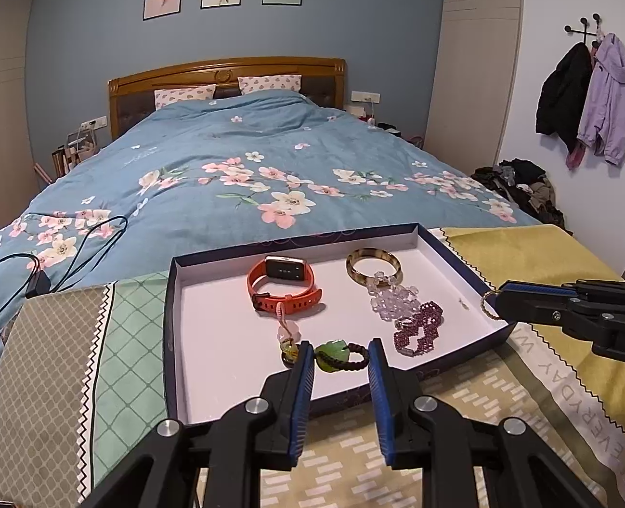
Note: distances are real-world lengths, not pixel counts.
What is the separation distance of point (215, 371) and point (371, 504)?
15.2 cm

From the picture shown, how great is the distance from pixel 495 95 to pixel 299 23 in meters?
1.527

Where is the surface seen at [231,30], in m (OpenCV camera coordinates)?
(-0.630, -1.643, 1.657)

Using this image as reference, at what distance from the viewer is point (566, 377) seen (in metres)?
0.191

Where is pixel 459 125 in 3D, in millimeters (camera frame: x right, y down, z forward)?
(1157, -1060, 2027)

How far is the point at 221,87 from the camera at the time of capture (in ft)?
5.868

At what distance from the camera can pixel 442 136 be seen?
7.417ft

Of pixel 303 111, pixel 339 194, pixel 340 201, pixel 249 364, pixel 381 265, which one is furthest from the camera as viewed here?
pixel 303 111

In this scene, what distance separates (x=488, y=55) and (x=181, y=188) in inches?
87.79

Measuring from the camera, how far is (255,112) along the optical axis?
5.303ft

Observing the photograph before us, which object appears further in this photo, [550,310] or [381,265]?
[381,265]

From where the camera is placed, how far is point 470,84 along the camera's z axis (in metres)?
1.793

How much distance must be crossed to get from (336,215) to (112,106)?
214.4cm

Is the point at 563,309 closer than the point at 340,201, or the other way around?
the point at 563,309

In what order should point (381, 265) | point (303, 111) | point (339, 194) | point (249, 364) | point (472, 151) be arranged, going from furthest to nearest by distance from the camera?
point (472, 151) > point (303, 111) > point (339, 194) > point (381, 265) > point (249, 364)

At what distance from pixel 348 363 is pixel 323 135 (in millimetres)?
1290

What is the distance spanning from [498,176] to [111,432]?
1930 mm

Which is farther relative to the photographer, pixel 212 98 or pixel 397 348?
pixel 212 98

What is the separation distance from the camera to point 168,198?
58.0cm

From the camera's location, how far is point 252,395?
199 mm

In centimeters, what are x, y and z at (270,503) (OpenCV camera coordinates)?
(-3.0, 15.0, 13.1)

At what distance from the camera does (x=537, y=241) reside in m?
0.413

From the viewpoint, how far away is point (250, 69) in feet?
5.920
